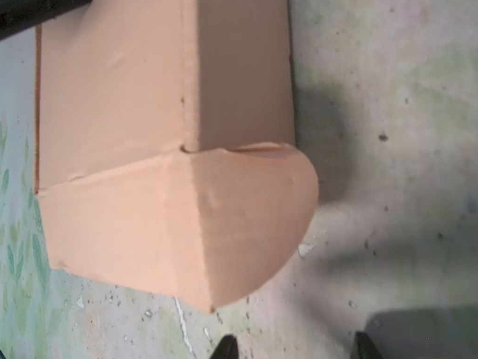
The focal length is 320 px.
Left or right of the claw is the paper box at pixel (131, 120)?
left
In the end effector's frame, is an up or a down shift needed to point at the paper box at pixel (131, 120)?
up
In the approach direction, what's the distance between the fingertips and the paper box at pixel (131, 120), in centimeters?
3.4 centimeters
